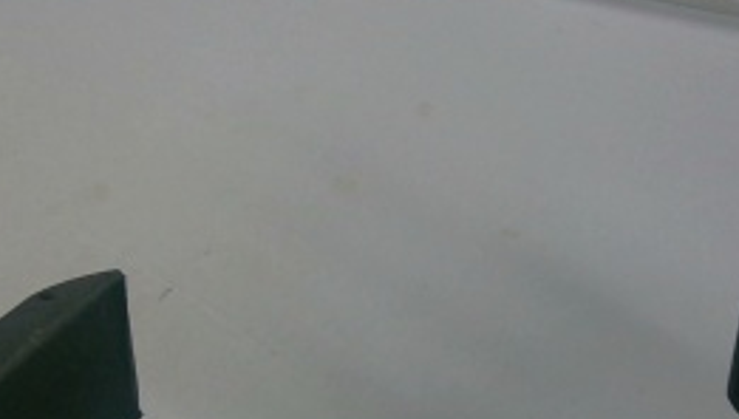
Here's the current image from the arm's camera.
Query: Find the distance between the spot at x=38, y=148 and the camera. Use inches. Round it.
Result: It's 9 in away.
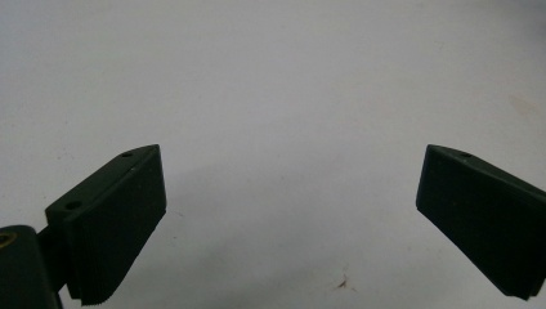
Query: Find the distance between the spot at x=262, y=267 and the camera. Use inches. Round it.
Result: It's 5 in away.
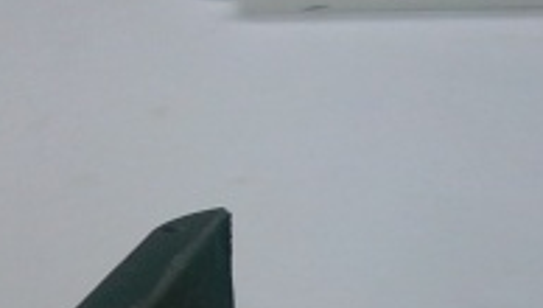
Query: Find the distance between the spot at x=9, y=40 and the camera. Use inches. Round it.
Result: It's 13 in away.
